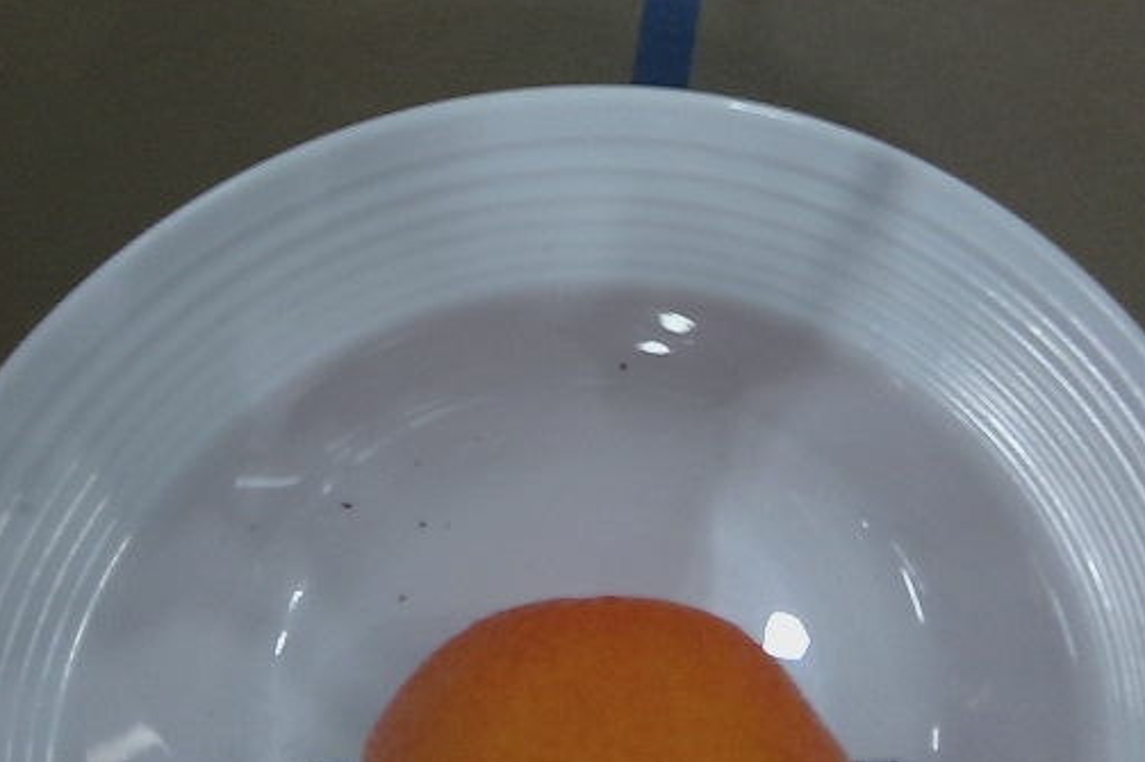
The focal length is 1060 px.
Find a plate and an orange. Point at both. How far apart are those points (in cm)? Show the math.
Plate: pixel (474, 355), depth ~ 17.0 cm
Orange: pixel (592, 685), depth ~ 12.8 cm
Offset across the image ~ 3.9 cm
Depth offset = 17.0 - 12.8 = 4.2 cm
Straight-line distance = sqrt(offset across the image**2 + depth offset**2) = sqrt(3.9**2 + 4.2**2) = 5.7 cm
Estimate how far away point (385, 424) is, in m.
0.173
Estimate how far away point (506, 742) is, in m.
0.121
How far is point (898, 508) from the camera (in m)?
0.174
